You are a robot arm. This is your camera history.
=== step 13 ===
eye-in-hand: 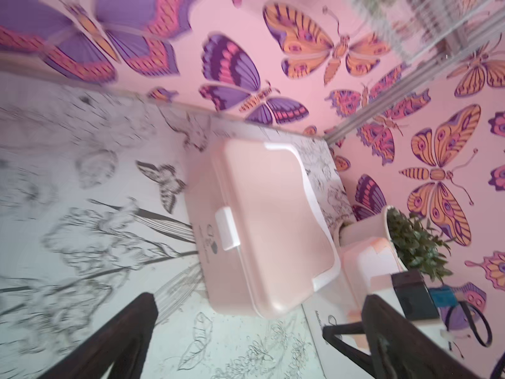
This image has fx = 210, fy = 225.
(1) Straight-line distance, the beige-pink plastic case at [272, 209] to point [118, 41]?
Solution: 335 mm
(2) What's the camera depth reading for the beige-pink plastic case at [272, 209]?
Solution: 283 mm
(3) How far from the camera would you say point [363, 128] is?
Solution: 707 mm
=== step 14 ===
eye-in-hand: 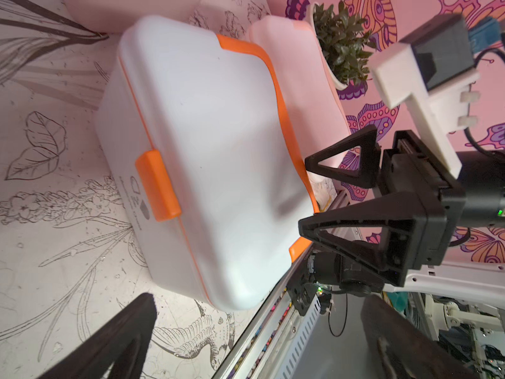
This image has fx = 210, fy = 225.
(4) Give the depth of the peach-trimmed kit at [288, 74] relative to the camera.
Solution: 258 mm
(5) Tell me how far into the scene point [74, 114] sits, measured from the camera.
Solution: 231 mm
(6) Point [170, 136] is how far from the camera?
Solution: 138 mm
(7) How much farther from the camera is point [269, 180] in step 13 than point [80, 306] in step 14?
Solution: 89 mm
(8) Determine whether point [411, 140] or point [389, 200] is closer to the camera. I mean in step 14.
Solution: point [389, 200]
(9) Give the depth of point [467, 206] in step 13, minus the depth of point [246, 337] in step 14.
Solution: 176 mm
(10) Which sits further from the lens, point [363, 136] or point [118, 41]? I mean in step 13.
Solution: point [363, 136]
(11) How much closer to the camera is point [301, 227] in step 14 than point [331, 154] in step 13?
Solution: 595 mm
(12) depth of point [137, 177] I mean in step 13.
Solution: 345 mm
